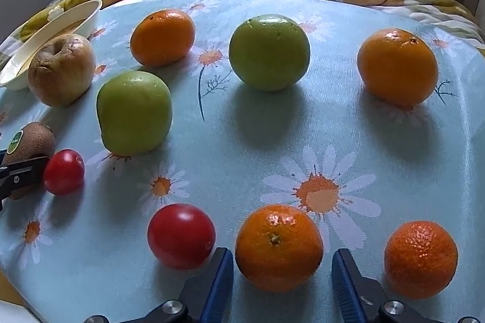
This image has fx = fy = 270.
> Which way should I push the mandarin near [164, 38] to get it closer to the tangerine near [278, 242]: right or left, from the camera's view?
Right
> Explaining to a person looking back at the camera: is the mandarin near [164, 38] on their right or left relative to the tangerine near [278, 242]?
Right
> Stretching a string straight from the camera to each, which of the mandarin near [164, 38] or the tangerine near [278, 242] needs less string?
The tangerine
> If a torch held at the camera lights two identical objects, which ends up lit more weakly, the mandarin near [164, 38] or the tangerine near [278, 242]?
The mandarin
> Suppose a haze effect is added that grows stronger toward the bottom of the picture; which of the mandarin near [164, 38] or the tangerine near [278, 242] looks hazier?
The tangerine
